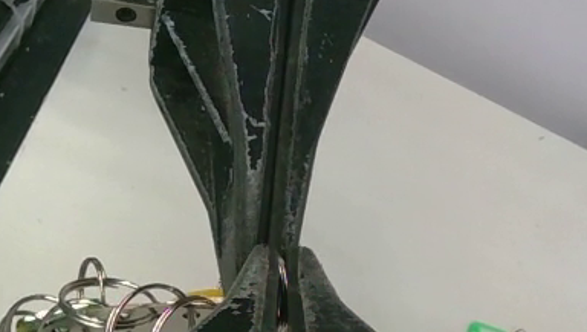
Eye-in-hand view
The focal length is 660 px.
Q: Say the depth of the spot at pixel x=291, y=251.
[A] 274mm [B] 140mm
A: [B] 140mm
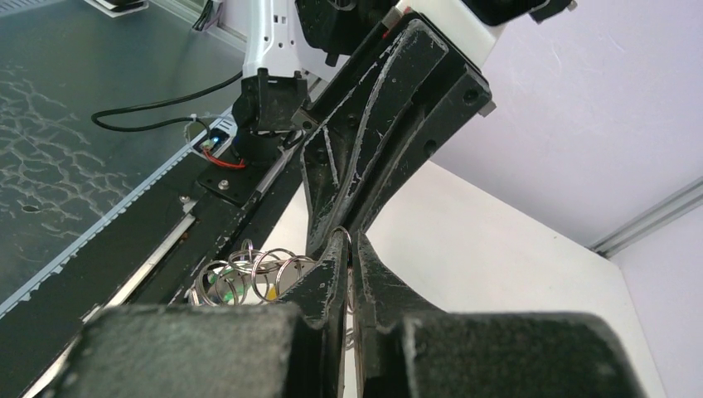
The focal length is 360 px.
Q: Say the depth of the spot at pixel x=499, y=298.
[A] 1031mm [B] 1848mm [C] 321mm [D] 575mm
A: [D] 575mm
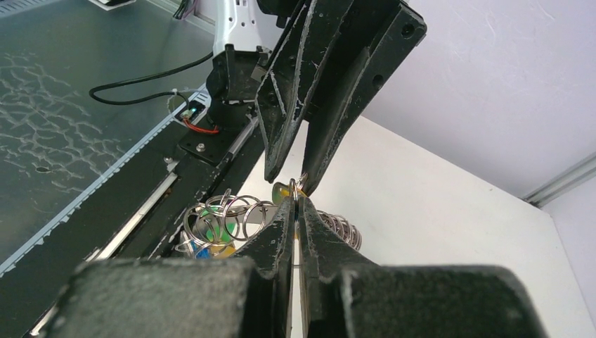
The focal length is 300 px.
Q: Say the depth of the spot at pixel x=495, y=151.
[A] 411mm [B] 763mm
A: [B] 763mm
